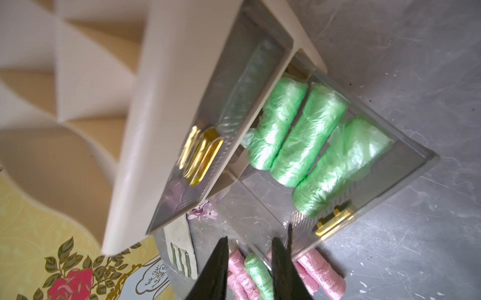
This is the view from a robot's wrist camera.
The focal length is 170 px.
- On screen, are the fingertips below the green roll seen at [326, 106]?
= yes
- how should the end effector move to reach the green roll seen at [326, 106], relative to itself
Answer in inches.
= 2.9 right, then 2.1 up, then 3.7 forward
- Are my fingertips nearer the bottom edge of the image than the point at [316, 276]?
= no
